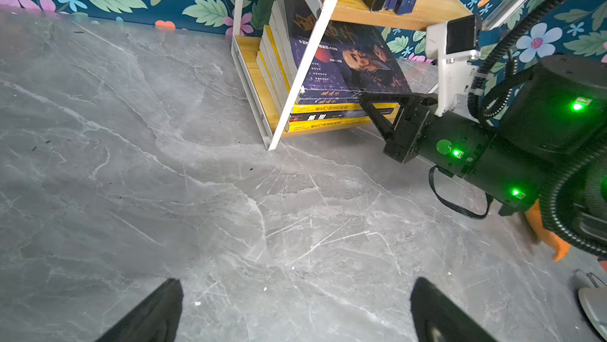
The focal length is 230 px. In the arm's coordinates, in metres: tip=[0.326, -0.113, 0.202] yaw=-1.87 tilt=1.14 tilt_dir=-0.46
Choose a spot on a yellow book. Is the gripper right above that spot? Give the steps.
Yellow book: at (301, 125)
Going straight down, the gripper lands at: (233, 325)
Offset right in the image ~ 0.053 m
Offset up in the image ~ 0.222 m
Image right, in the arm's axes = (cos(yaw), sin(yaw)) = (cos(-1.87), sin(-1.87)) = (-0.295, -0.956)
Image up, in the arm's axes = (-sin(yaw), cos(yaw)) = (0.956, -0.295)
Move = offset right * image right + offset up * image up = 0.053 * (-0.295, -0.956) + 0.222 * (0.956, -0.295) = (0.197, -0.116) m
Goal = tip + move = (0.326, -0.113) + (0.197, -0.116) = (0.523, -0.229) m
Length of the move = sqrt(0.197**2 + (-0.116)**2) = 0.229 m
Lined up (within 0.02 m)? 0.229 >= 0.02, so no
